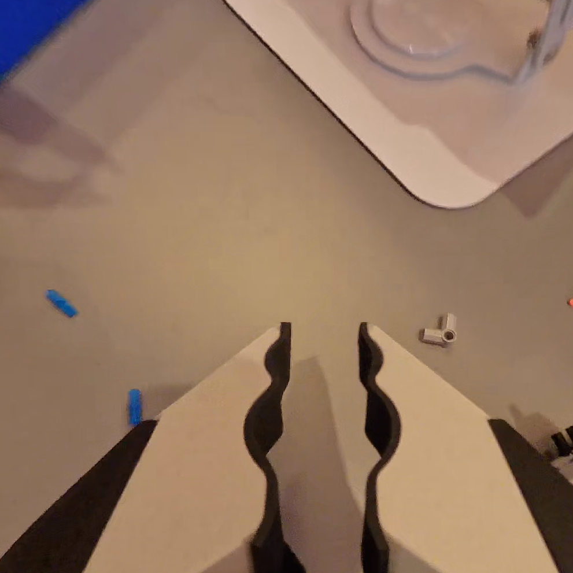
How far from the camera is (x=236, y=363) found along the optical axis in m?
0.110

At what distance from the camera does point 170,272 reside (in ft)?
0.813

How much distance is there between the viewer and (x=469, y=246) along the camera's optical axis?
0.254 meters

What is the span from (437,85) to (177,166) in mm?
161

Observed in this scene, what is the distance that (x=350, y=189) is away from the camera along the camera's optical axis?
0.887ft

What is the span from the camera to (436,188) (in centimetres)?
26.7

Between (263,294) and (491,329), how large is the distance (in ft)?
0.388

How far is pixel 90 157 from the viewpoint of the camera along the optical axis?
0.280m

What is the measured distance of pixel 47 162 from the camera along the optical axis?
27.8cm

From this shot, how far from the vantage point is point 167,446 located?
84 mm

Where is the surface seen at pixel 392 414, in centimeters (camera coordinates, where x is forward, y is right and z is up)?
(9.1, 2.2, -2.7)

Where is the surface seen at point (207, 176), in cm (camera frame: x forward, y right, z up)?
(27.5, -4.1, 5.5)

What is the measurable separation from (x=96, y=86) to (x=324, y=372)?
8.32 inches
